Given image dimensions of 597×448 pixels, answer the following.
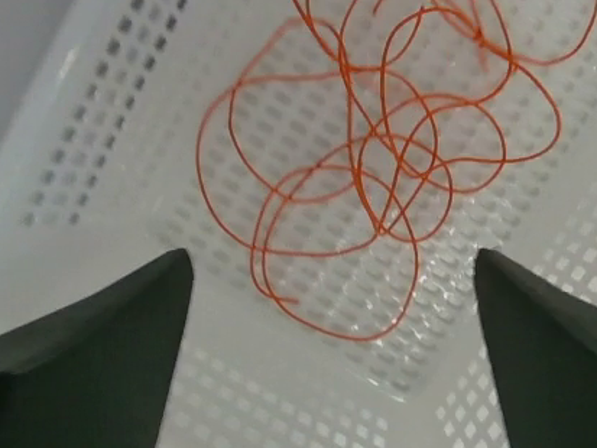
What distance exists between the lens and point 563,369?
0.09m

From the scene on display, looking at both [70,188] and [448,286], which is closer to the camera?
[70,188]

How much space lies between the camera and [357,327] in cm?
33.0

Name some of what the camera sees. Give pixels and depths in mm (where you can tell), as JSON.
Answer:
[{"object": "red-orange cables", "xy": [392, 117]}, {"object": "perforated basket floor", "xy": [104, 117], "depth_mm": 274}]

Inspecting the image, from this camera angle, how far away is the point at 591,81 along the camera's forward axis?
294 mm

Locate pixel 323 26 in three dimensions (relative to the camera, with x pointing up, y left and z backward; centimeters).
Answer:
(10.9, -1.4, -30.9)

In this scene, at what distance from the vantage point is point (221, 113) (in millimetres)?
323

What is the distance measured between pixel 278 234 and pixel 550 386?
24.1cm

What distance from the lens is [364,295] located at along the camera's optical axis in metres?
0.33

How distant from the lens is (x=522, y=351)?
0.11 m

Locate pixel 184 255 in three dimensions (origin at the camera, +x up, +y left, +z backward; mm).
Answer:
(-8, 29, -146)

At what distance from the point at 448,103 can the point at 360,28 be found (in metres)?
0.06

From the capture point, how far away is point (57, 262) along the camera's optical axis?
0.28 meters

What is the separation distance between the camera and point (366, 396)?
12.84 inches

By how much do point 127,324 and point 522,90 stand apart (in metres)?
0.26

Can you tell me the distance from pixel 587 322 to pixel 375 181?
22.8cm

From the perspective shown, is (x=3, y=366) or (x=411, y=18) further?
(x=411, y=18)

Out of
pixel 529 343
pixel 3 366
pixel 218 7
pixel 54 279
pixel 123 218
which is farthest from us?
pixel 123 218
